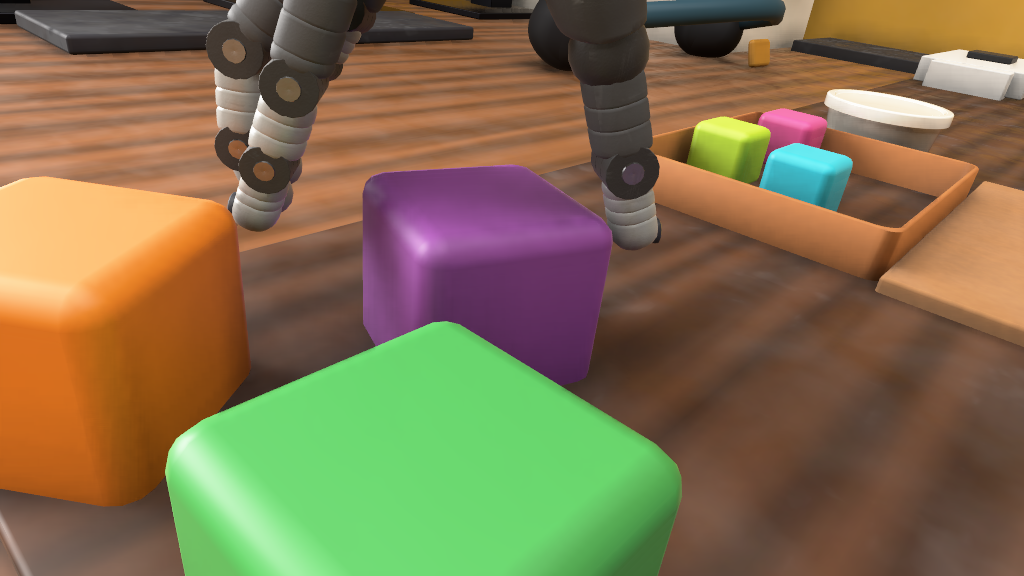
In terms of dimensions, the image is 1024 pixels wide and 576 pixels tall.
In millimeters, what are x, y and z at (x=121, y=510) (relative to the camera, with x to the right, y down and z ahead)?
(-93, 53, 157)

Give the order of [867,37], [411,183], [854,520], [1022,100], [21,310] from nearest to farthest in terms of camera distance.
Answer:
[21,310] → [854,520] → [411,183] → [1022,100] → [867,37]

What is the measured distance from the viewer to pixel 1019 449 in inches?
8.42

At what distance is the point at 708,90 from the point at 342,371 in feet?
2.506

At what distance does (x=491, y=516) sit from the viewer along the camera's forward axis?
93mm

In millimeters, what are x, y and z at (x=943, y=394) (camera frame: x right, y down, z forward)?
(156, 39, 238)

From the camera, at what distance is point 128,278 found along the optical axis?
14.5cm

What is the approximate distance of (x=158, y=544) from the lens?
5.88 inches

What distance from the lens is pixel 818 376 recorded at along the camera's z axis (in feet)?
0.788

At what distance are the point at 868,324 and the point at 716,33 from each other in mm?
841

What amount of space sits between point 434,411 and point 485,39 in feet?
3.111

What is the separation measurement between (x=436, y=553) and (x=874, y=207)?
1.399 feet

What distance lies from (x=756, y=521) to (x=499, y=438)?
0.101 meters

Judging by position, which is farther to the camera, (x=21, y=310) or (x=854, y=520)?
(x=854, y=520)

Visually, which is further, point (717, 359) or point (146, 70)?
point (146, 70)

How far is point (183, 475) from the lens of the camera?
9.9cm

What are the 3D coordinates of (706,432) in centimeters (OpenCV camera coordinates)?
(6.1, 4.5, 20.5)

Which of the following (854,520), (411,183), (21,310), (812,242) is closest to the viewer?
(21,310)

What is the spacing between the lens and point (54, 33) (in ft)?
2.020

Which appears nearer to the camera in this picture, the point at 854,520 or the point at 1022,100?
the point at 854,520

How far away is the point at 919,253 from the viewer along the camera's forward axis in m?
0.338

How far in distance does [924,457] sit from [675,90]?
63.2 centimetres

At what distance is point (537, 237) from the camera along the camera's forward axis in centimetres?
18.9
